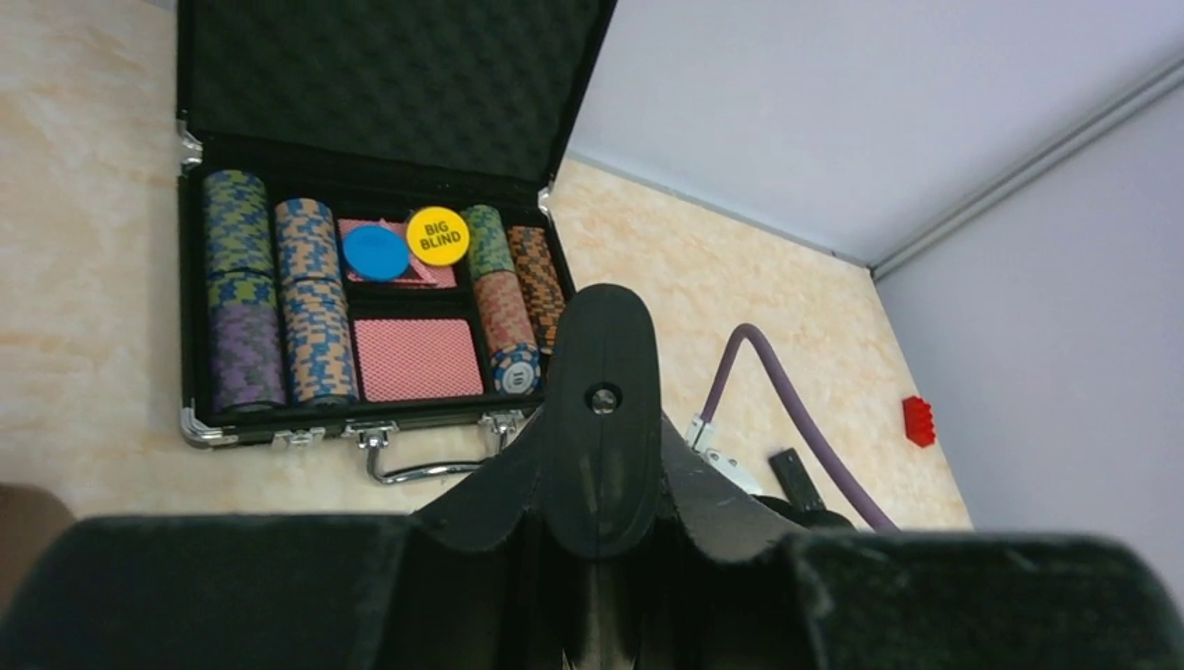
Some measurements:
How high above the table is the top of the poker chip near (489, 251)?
4.8 cm
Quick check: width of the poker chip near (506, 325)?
3.5 cm
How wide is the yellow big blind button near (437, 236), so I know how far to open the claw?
4.9 cm
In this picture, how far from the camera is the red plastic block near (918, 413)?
80.5 cm
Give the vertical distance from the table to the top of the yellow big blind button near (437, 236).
4.2 cm
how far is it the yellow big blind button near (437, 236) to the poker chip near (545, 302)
10.4 cm
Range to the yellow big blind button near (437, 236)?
49.9 cm
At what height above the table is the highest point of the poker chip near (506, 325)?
4.7 cm
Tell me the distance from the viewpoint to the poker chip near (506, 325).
47.8 cm
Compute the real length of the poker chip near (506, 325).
10.1 cm
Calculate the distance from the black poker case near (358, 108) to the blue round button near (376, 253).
11.2 cm
